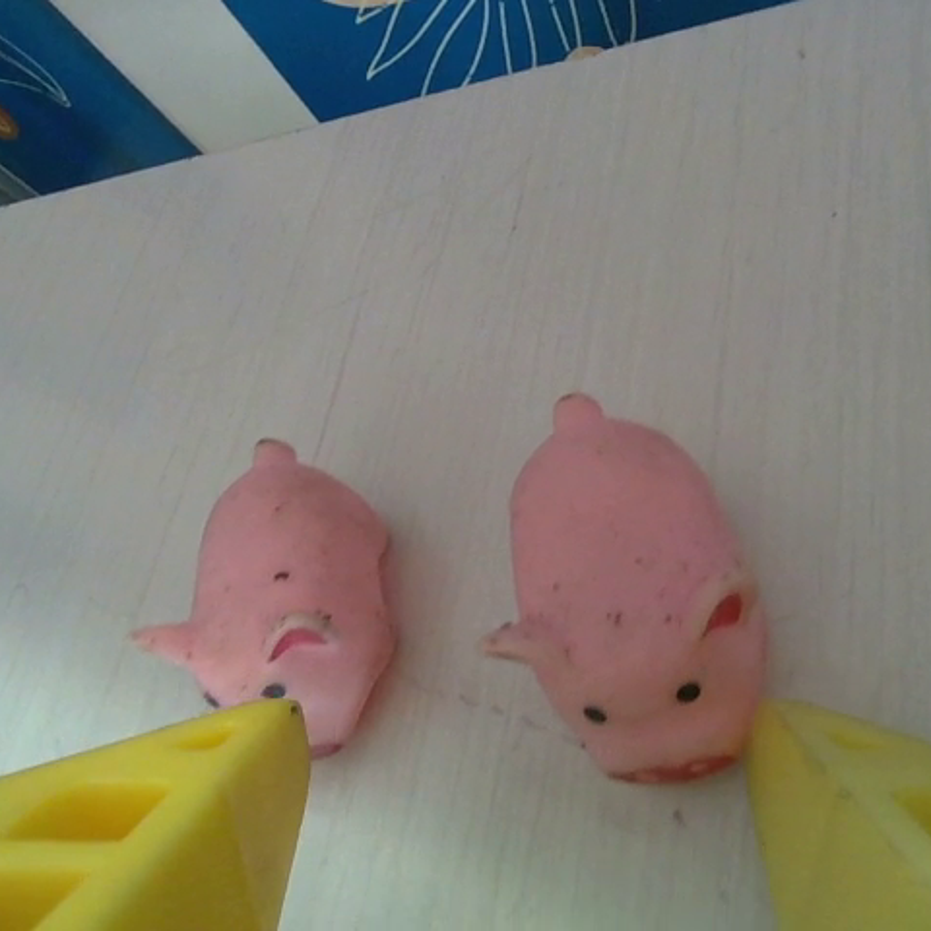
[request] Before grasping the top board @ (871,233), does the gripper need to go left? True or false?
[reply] false
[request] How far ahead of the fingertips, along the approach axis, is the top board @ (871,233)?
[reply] 5.9 centimetres
